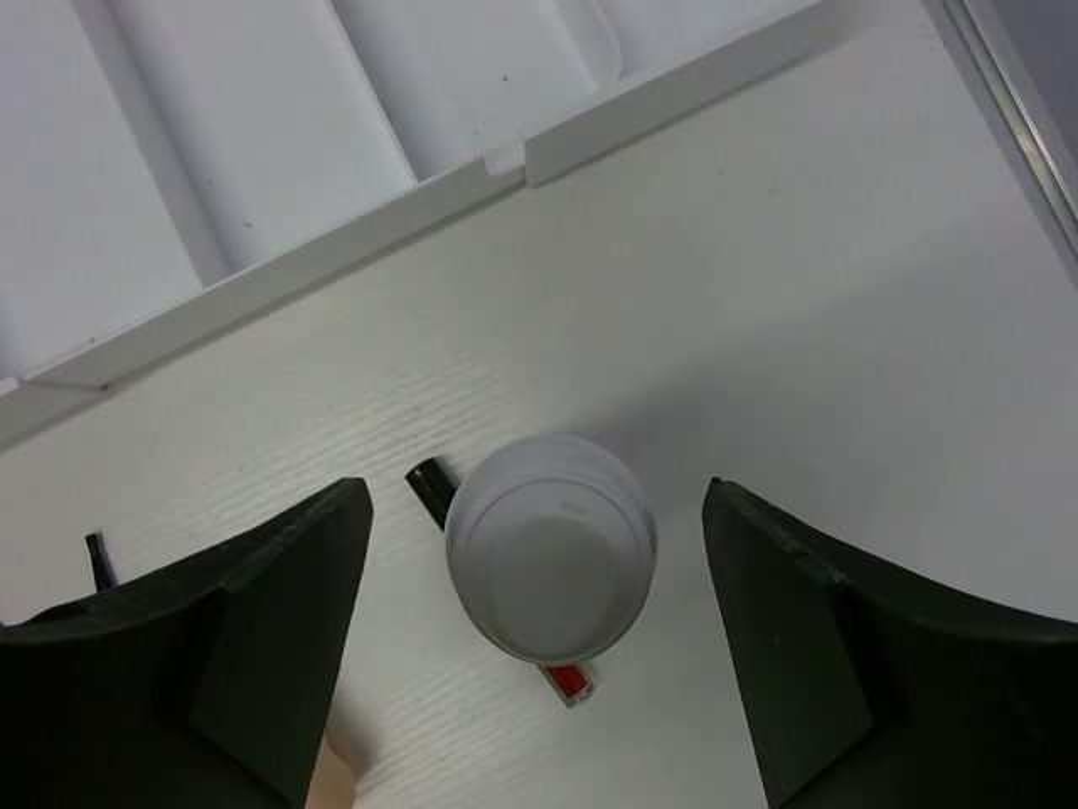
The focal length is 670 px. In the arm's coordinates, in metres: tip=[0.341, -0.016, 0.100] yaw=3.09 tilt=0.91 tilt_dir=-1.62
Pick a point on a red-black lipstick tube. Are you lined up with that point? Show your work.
Red-black lipstick tube: at (430, 486)
Spot straight below the gripper: (533, 494)
Error right in the picture ~ -0.040 m
Error up in the picture ~ -0.005 m
Picture right, in the arm's axes = (cos(yaw), sin(yaw)) = (cos(3.09), sin(3.09)) = (-0.999, 0.052)
Picture up, in the arm's axes = (-sin(yaw), cos(yaw)) = (-0.052, -0.999)
Move = error right * picture right + error up * picture up = -0.040 * (-0.999, 0.052) + (-0.005) * (-0.052, -0.999) = (0.040, 0.003) m
New position = tip + move = (0.341, -0.016) + (0.040, 0.003) = (0.381, -0.013) m
Length of the move = sqrt(0.040**2 + 0.003**2) = 0.040 m
Lined up (within 0.02 m)? 0.040 >= 0.02, so no
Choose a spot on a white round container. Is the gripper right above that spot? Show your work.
White round container: at (548, 546)
Spot straight below the gripper: (533, 494)
Error right in the picture ~ 0.003 m
Error up in the picture ~ -0.005 m
Picture right, in the arm's axes = (cos(yaw), sin(yaw)) = (cos(3.09), sin(3.09)) = (-0.999, 0.052)
Picture up, in the arm's axes = (-sin(yaw), cos(yaw)) = (-0.052, -0.999)
Move = error right * picture right + error up * picture up = 0.003 * (-0.999, 0.052) + (-0.005) * (-0.052, -0.999) = (-0.003, 0.005) m
New position = tip + move = (0.341, -0.016) + (-0.003, 0.005) = (0.338, -0.011) m
Length of the move = sqrt((-0.003)**2 + 0.005**2) = 0.006 m
Lined up (within 0.02 m)? 0.006 < 0.02, so yes
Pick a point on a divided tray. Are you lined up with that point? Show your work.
Divided tray: at (305, 257)
Spot straight below the gripper: (533, 494)
Error right in the picture ~ -0.081 m
Error up in the picture ~ 0.076 m
Picture right, in the arm's axes = (cos(yaw), sin(yaw)) = (cos(3.09), sin(3.09)) = (-0.999, 0.052)
Picture up, in the arm's axes = (-sin(yaw), cos(yaw)) = (-0.052, -0.999)
Move = error right * picture right + error up * picture up = -0.081 * (-0.999, 0.052) + 0.076 * (-0.052, -0.999) = (0.077, -0.080) m
New position = tip + move = (0.341, -0.016) + (0.077, -0.080) = (0.418, -0.096) m
Length of the move = sqrt(0.077**2 + (-0.080)**2) = 0.111 m
Lined up (within 0.02 m)? 0.111 >= 0.02, so no
